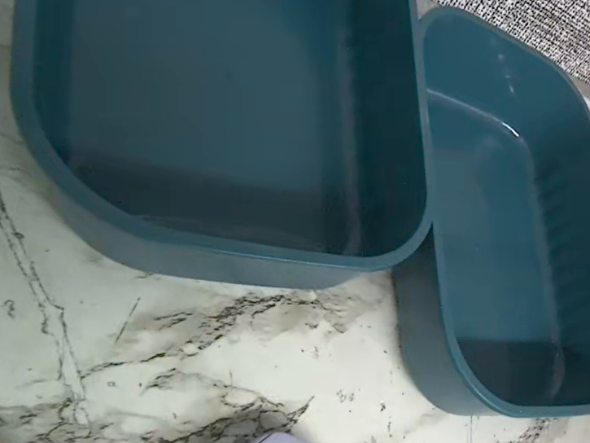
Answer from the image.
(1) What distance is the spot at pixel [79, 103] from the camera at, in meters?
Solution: The depth is 0.301 m.
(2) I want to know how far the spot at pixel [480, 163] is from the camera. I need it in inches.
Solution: 15.5 in or so.
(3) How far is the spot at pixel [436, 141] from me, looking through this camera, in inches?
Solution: Depth: 15.1 in.
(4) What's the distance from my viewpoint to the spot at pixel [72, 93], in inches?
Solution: 11.9 in.
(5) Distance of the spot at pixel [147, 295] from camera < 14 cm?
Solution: no
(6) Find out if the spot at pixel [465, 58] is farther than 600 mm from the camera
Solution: no
